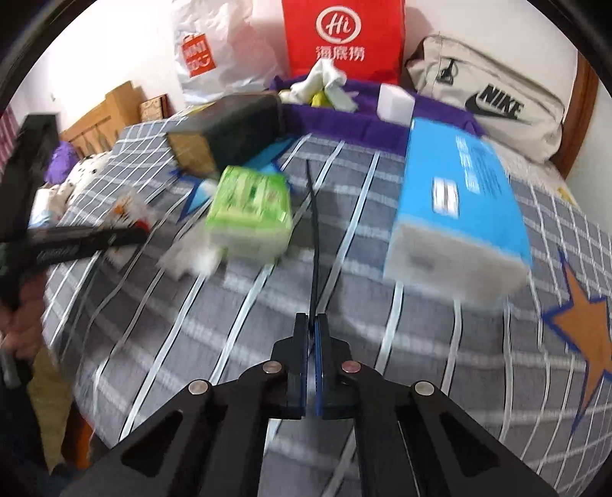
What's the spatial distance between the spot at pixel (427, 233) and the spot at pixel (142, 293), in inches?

7.7 inches

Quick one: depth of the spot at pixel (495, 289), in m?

0.108 meters

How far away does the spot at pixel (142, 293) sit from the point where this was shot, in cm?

14.9 centimeters

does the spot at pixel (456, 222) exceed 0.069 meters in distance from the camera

yes

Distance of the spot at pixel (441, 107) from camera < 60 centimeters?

yes

